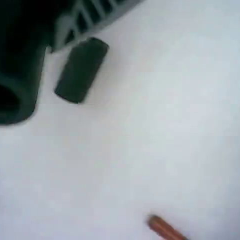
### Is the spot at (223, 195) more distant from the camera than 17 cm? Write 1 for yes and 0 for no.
1

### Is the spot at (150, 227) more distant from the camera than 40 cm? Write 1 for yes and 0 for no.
0

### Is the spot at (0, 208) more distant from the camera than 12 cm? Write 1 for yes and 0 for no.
1

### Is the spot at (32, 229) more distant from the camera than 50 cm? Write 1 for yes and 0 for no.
0

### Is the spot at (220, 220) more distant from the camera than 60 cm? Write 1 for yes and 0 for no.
0

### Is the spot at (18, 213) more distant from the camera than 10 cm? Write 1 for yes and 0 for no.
1

